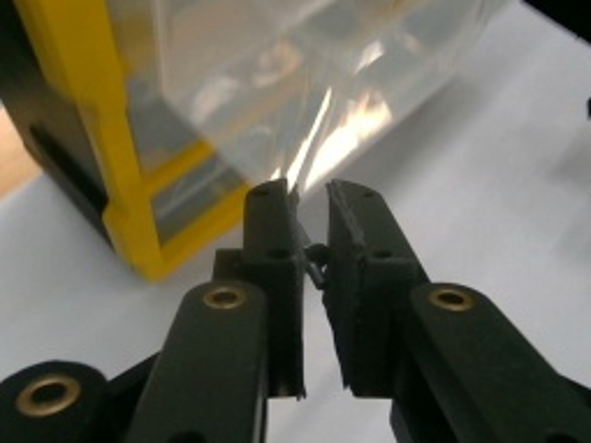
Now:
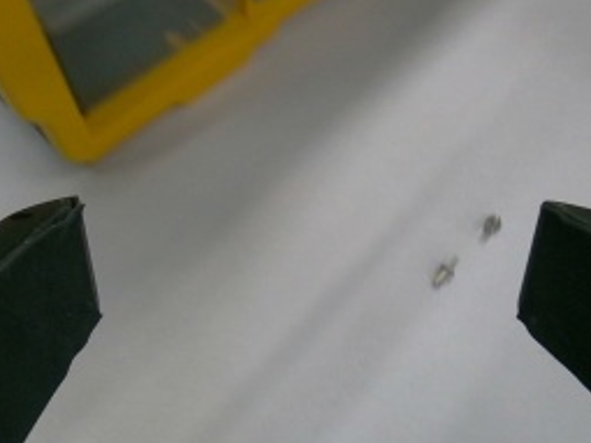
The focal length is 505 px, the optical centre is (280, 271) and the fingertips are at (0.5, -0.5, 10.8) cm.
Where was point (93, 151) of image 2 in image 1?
[163, 273]
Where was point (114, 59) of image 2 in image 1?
[182, 205]
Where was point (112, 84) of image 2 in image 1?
[180, 223]
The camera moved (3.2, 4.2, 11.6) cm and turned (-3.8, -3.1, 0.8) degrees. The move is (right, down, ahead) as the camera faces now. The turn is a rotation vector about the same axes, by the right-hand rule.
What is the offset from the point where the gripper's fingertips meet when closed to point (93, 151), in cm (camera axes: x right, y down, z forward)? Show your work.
In image 1: (163, 273)
Lens distortion: small
With the camera's turn undone = (163, 273) rotated by (3.8, 3.1, -0.8) degrees = (191, 241)
Shift in x = 191 − 93 = 98 px
Pixels from centre = 191 − 280 = -89 px
Depth = (focal length × move right − pixels from centre × move ahead) ÷ shift = (505 × 3.2 − (-89) × 11.6) ÷ 98 = (1616 − (-1032.4)) ÷ 98 = 2648.4 ÷ 98 = 27.0 cm
Right of the camera = (x − centre x) × depth ÷ focal length = (93 − 280) × 27.0 ÷ 505 = -10.0 cm
Down from the camera = (y − centre y) × depth ÷ focal length = (151 − 271) × 27.0 ÷ 505 = -6.4 cm
From the fingertips = (right, down, depth) − fingertips = (-10.0, -6.4, 27.0) − (0.5, -0.5, 10.8) = (-10.5, -5.9, 16.2) cm
Between the fingers? no
